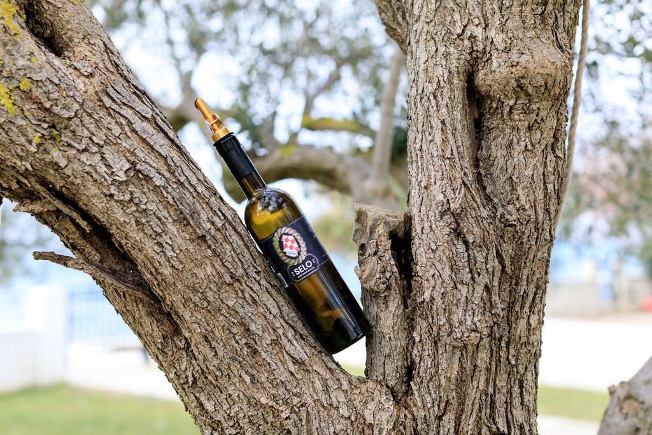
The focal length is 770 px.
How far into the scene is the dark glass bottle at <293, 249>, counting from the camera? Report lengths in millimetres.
825 millimeters
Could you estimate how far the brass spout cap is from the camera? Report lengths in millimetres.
831 millimeters
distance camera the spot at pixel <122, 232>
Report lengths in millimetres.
781 millimeters
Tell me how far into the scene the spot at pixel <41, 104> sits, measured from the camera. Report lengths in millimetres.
761 millimeters
